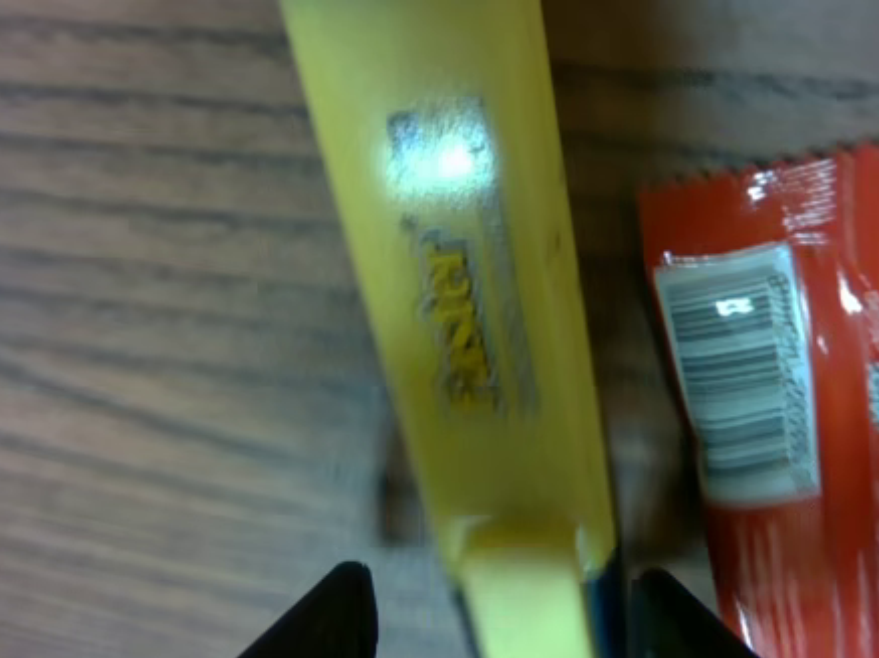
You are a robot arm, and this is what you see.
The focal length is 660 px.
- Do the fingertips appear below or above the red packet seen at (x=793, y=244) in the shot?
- The fingertips appear below the red packet seen at (x=793, y=244) in the shot.
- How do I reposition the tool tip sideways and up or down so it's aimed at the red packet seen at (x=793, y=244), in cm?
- 3.3 centimetres to the right and 5.2 centimetres up should do it.
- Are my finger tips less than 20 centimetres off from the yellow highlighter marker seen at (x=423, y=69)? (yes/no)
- Yes.
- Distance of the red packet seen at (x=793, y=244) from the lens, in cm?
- About 7.6 centimetres from the camera.
